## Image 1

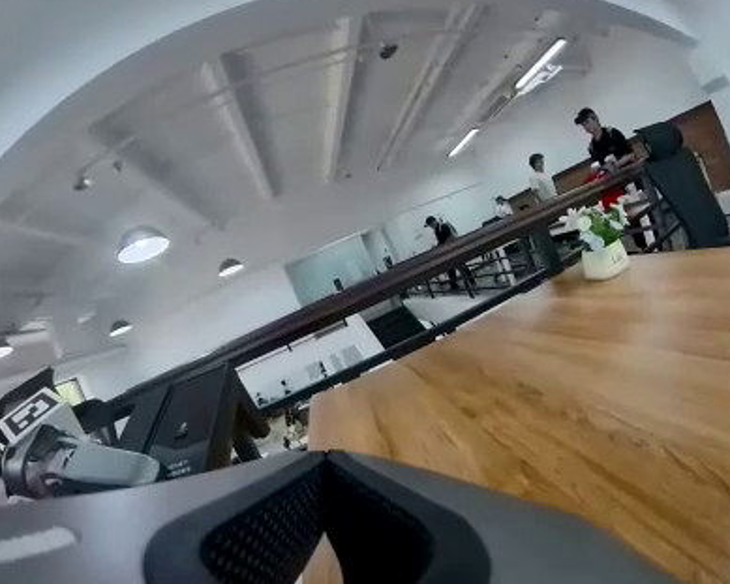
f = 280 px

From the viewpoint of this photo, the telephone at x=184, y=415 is 0.21 metres away.
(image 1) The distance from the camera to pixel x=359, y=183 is 6.25 metres.
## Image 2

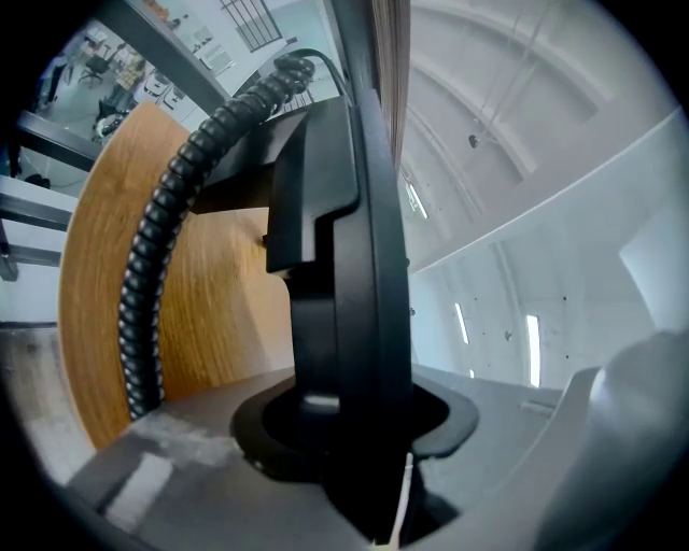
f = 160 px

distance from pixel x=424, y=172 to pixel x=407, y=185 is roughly 0.71 metres
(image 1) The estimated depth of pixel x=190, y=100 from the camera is 2.47 metres.
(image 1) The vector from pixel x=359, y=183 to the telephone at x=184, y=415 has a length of 6.56 metres.
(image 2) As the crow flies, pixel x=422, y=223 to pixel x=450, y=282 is 2.05 metres.
